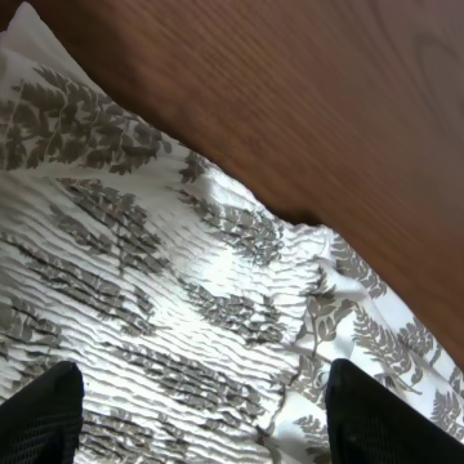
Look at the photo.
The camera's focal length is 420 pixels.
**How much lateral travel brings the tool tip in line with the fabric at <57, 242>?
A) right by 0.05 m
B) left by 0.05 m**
B

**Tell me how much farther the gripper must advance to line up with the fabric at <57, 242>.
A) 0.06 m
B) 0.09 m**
A

